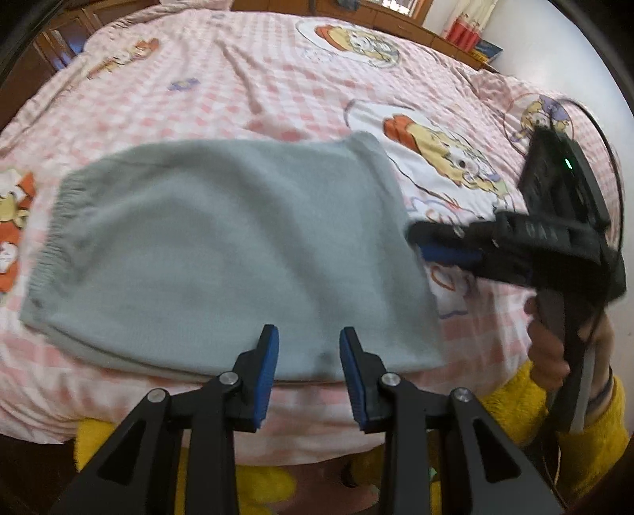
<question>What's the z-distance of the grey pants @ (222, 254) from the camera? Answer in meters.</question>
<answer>It's 0.145 meters away.</answer>
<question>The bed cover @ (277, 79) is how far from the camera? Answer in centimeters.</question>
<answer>I'd estimate 31.7 centimeters.</answer>
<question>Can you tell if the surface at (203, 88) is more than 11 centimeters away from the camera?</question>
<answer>Yes.</answer>
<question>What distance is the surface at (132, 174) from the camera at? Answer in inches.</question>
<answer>5.6 inches.</answer>
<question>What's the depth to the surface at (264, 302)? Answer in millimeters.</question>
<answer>It's 143 millimeters away.</answer>
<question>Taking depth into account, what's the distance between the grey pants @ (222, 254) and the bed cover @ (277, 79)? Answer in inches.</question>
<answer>Around 14.1 inches.</answer>
